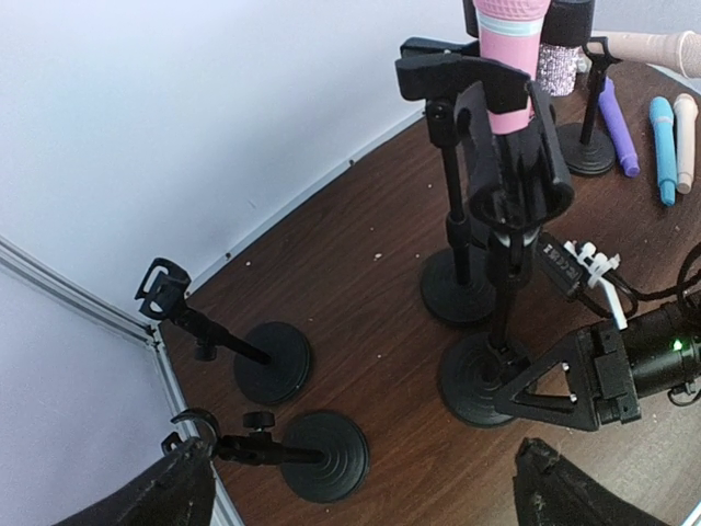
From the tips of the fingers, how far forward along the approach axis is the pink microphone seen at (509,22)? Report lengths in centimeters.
11.7
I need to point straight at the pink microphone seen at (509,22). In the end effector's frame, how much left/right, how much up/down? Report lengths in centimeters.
right 7.0 and up 14.0
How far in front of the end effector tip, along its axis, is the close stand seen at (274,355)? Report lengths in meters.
0.316
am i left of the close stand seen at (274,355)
no
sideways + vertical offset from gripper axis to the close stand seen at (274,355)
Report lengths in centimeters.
left 11.6 and down 20.1
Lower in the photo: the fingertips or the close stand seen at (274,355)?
the fingertips
